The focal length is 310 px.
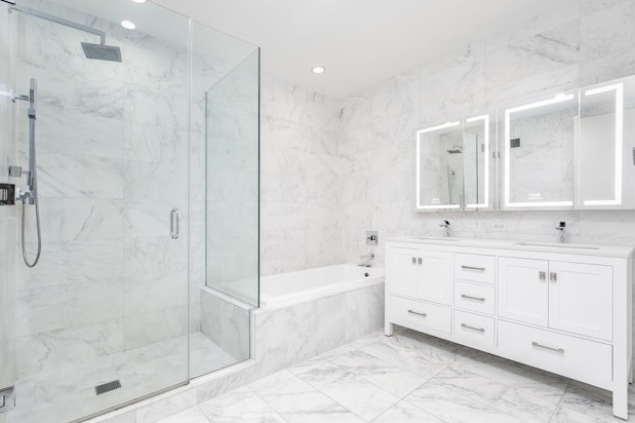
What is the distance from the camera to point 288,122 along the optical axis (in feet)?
11.3

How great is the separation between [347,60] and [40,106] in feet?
7.78

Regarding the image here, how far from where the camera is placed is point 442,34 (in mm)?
2550

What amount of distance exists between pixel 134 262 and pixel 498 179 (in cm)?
277

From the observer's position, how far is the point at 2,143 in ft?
4.36

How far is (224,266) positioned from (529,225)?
240 centimetres

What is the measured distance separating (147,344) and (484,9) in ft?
10.7

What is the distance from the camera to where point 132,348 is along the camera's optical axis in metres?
1.97

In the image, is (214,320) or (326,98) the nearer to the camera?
(214,320)

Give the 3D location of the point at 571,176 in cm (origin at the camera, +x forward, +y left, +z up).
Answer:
(217, -177, 25)

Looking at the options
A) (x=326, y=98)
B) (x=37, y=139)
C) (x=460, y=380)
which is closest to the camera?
(x=37, y=139)

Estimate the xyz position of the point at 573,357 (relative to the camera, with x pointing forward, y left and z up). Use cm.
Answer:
(178, -146, -83)

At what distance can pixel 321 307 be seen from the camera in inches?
97.6

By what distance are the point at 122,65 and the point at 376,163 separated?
2.47m

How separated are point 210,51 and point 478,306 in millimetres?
2636

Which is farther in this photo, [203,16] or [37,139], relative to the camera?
[203,16]

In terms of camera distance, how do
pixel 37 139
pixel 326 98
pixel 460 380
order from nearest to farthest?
pixel 37 139
pixel 460 380
pixel 326 98

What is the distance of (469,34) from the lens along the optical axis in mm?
2554

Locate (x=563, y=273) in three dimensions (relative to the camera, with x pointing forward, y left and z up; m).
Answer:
(1.82, -1.44, -0.36)

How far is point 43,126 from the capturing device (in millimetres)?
1730

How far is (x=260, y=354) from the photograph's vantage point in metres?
2.10

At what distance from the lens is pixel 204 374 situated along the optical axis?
6.28 feet
